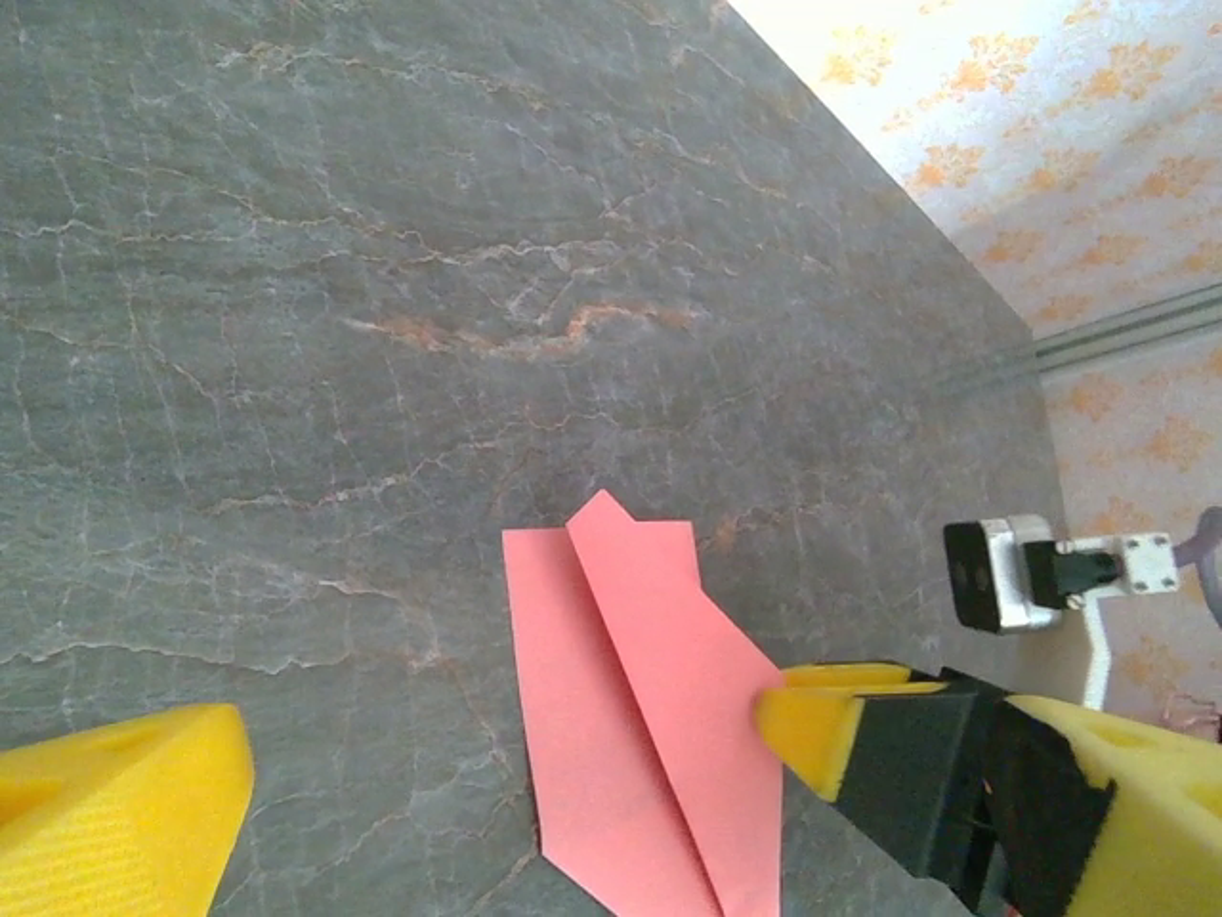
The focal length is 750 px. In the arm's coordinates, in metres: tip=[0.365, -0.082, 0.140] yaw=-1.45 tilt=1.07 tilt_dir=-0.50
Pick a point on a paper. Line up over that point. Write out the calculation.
Paper: at (655, 774)
Spot straight below the gripper: (227, 736)
Error right in the image: about 0.149 m
Error up in the image: about -0.014 m
Image right, in the arm's axes = (cos(yaw), sin(yaw)) = (cos(-1.45), sin(-1.45)) = (0.121, -0.993)
Image up, in the arm's axes = (-sin(yaw), cos(yaw)) = (0.993, 0.121)
Move = error right * image right + error up * image up = 0.149 * (0.121, -0.993) + (-0.014) * (0.993, 0.121) = (0.004, -0.150) m
New position = tip + move = (0.365, -0.082) + (0.004, -0.150) = (0.369, -0.232) m
Length of the move = sqrt(0.004^2 + (-0.150)^2) = 0.150 m
Lined up before moving (within 0.02 m)? 0.150 >= 0.02, so no
